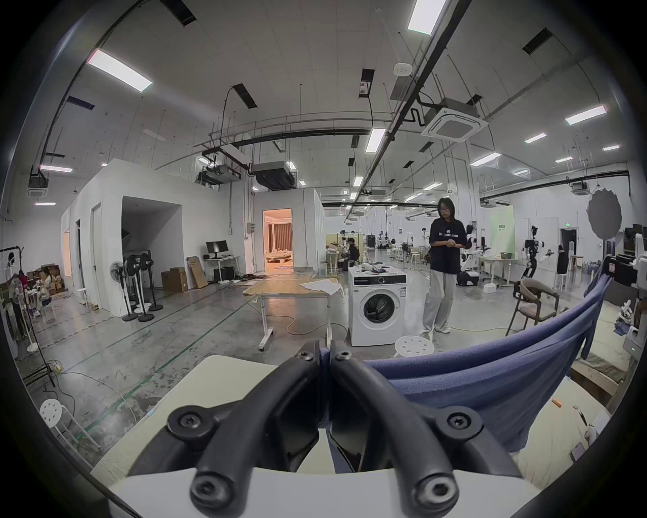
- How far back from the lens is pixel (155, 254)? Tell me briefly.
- The depth is 4.28 metres.
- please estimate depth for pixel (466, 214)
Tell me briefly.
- Somewhere near 5.69 metres.
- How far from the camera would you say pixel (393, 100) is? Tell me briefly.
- Maybe 4.03 metres.
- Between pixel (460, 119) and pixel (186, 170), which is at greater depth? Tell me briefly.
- pixel (186, 170)
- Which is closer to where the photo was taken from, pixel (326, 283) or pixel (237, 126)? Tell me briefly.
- Pixel (326, 283) is closest.
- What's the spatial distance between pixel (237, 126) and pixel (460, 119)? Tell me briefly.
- Somewhere around 6.08 metres.
